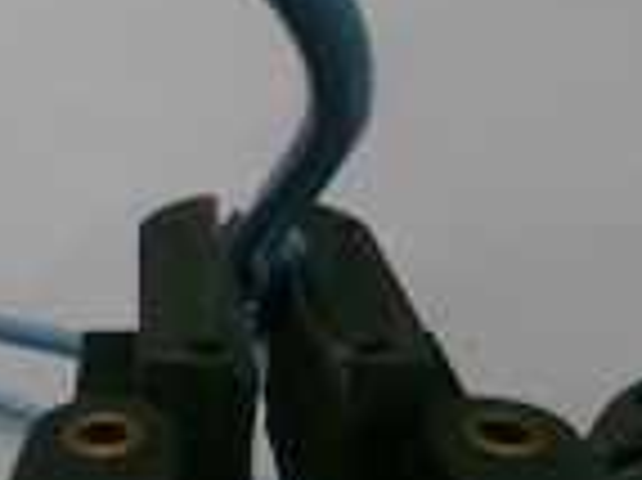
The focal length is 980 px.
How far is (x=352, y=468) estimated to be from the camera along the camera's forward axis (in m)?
0.081

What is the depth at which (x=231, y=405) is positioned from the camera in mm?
78

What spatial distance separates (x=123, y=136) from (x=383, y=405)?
9.58 inches

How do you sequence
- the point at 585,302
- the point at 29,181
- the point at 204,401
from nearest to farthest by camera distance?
the point at 204,401 < the point at 29,181 < the point at 585,302

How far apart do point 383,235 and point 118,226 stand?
81 millimetres

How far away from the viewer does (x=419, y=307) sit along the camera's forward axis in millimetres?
287

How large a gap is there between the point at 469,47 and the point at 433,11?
0.085 ft

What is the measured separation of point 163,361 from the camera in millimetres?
78

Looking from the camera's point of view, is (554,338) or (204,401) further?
(554,338)

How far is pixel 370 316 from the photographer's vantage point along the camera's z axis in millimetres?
88

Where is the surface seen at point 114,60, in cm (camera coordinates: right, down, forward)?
(-7.4, -6.4, 33.9)

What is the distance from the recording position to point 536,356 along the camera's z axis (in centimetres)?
28.5

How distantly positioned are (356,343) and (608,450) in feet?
0.274

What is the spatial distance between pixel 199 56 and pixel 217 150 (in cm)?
5.4

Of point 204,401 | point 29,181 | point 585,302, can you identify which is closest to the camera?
point 204,401

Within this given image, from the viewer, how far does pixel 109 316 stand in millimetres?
257

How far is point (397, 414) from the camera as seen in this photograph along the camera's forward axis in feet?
0.266

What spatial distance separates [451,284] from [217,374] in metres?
0.225

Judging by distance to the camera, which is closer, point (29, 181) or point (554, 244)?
point (29, 181)

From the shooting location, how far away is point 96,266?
267 millimetres

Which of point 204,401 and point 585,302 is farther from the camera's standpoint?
point 585,302

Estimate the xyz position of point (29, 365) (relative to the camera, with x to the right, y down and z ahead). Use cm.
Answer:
(-7.4, 3.2, 23.8)

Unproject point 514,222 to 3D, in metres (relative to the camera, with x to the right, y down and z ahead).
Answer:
(0.059, -0.006, 0.326)
